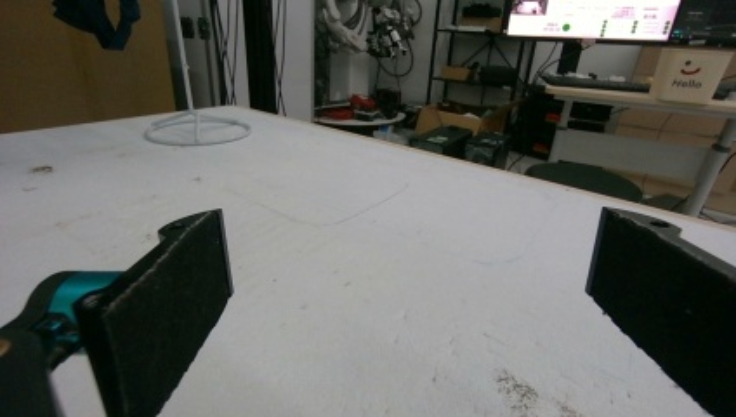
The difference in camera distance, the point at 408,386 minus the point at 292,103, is -2.32 meters.
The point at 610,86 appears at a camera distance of 1.29 meters.
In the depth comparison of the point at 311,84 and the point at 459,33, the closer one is the point at 311,84.
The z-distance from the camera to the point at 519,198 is 0.37 meters.
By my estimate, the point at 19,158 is 0.41 meters from the camera.
